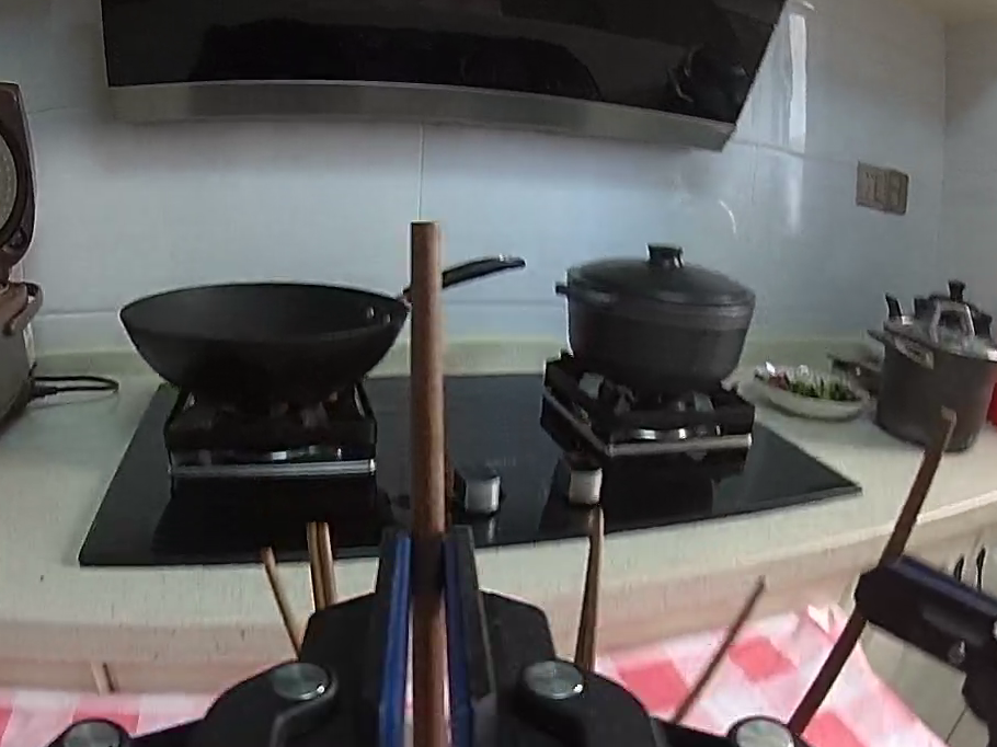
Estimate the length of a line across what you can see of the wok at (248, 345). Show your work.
Physical size ≈ 25.5 cm
Edge pixels: (134, 345), (391, 345)
Size in the image = 391 - 134 = 257 px
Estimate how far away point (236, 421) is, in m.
0.65
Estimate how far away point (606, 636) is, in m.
0.54
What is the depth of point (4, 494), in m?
0.58
